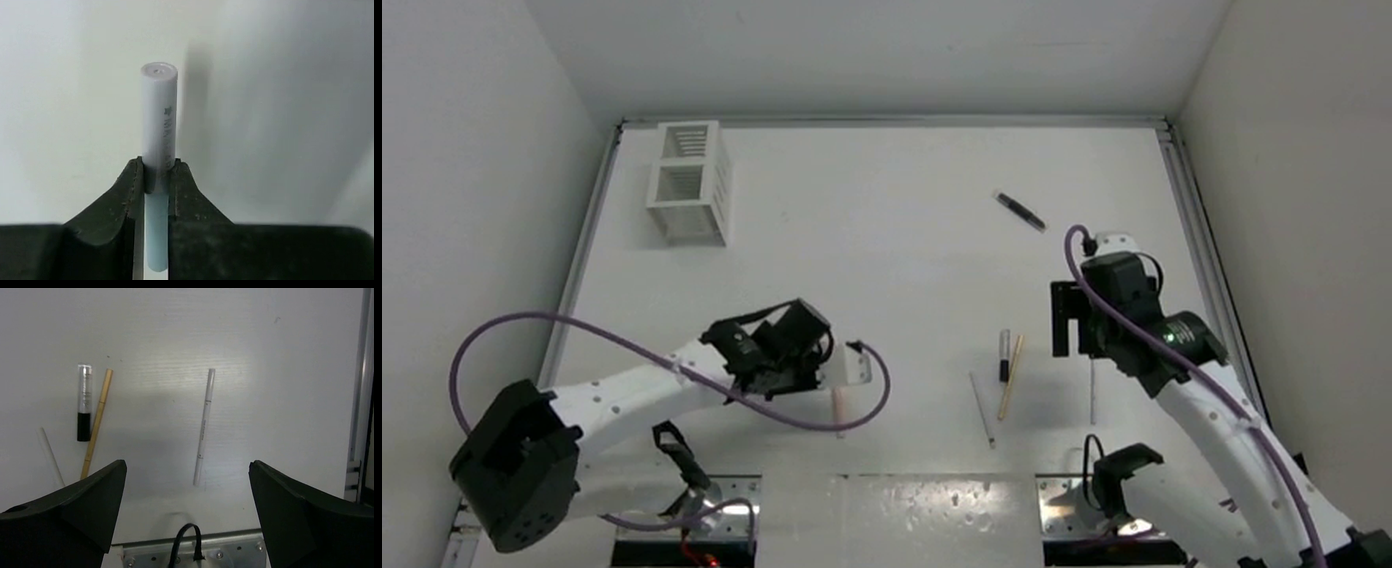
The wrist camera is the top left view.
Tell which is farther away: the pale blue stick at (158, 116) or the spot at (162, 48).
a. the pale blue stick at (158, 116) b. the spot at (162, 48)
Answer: b
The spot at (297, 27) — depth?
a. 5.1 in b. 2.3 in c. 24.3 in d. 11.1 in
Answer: a
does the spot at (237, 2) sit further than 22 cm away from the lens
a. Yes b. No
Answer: b
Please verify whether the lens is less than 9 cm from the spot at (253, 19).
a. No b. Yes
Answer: a
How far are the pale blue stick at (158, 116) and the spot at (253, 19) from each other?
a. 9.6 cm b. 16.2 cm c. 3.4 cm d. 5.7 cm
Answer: d
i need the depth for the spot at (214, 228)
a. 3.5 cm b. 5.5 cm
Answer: a
